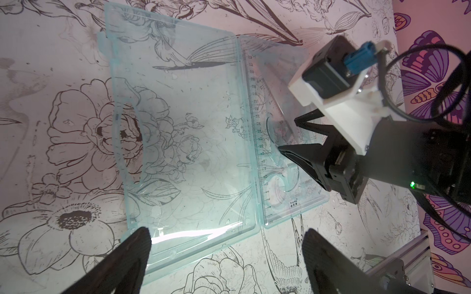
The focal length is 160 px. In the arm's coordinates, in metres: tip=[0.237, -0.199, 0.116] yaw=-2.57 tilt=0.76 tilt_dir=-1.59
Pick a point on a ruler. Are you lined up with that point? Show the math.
Ruler: at (292, 193)
Spot straight below the gripper: (184, 203)
Offset right in the image: about 0.169 m
Offset up in the image: about 0.000 m
Image right, in the arm's axes = (cos(yaw), sin(yaw)) = (cos(-2.57), sin(-2.57)) = (-0.841, -0.541)
Image up, in the arm's axes = (-sin(yaw), cos(yaw)) = (0.541, -0.841)
Move = offset right * image right + offset up * image up = 0.169 * (-0.841, -0.541) + 0.000 * (0.541, -0.841) = (-0.142, -0.091) m
Target = tip + move = (0.237, -0.199) + (-0.142, -0.091) = (0.095, -0.290) m
Distance to move = sqrt((-0.142)^2 + (-0.091)^2) = 0.169 m
Lined up (within 0.02 m)? 0.169 >= 0.02, so no
